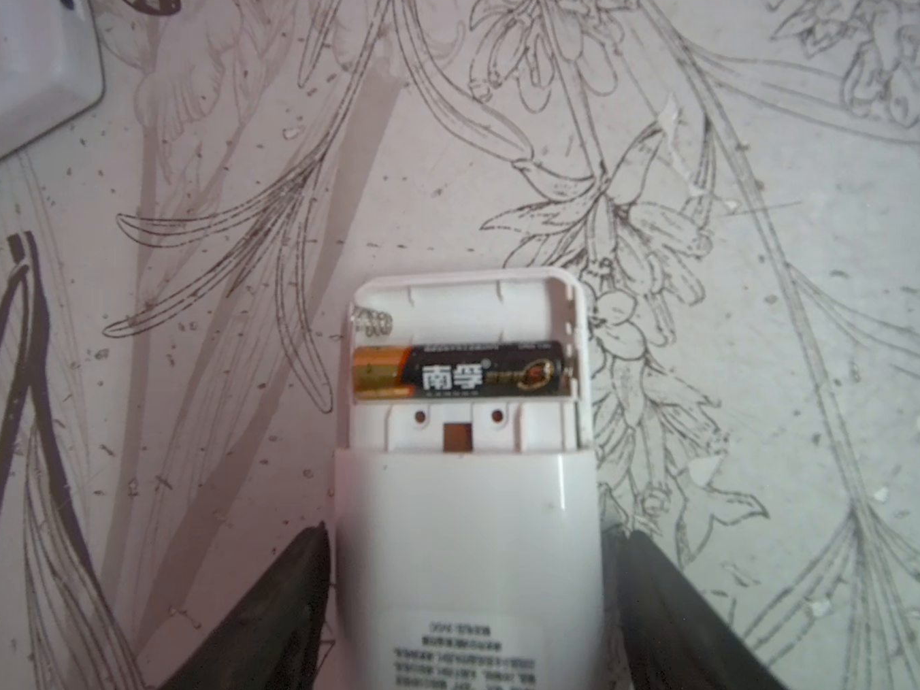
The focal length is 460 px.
In the wrist camera, up or down from the end effector centerline, how far is the open remote in cm?
Move 2 cm up.
How far would the fingers have to move in a straight line to touch the seated battery in cm?
4 cm.
Estimate the distance between the camera and the open remote. (in cm)
Maybe 9 cm.
